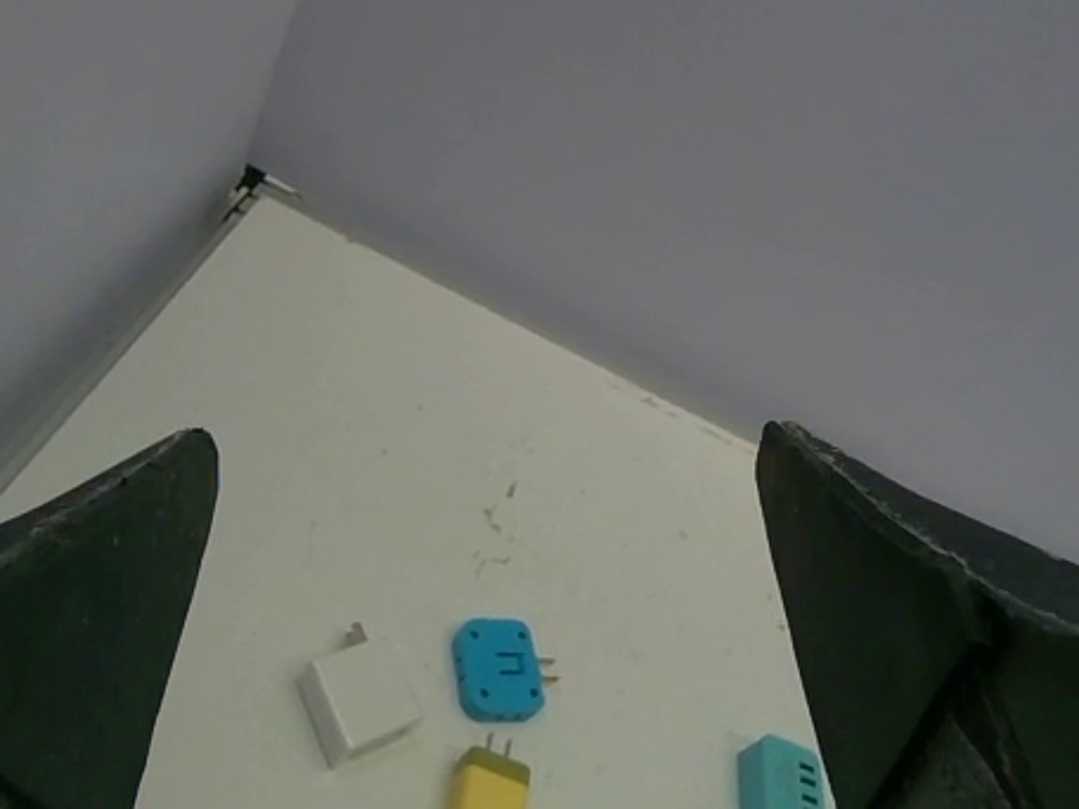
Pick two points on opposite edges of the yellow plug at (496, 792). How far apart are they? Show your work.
True size ≈ 4.4 cm
Edges: (452, 784), (526, 799)
Apparent size = √((526 - 452)² + (799 - 784)²) = 76 px
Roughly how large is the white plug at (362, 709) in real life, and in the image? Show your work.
True size ≈ 5.8 cm
Edges: (339, 651), (377, 746)
Apparent size = √((377 - 339)² + (746 - 651)²) = 102 px
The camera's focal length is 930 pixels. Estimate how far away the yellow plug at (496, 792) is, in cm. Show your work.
Depth = focal length · true size / apparent size = 930 · 4.4 / 76 = 53.8 cm
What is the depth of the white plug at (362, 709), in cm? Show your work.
Depth = focal length · true size / apparent size = 930 · 5.8 / 102 = 52.9 cm
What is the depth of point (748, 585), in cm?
78.2
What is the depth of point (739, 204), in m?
0.83
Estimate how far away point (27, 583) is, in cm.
9.1
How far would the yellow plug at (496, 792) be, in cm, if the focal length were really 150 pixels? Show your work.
Depth = focal length · true size / apparent size = 150 · 4.4 / 76 = 8.7 cm
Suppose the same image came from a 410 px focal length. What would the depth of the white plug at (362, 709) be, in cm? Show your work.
Depth = focal length · true size / apparent size = 410 · 5.8 / 102 = 23.3 cm
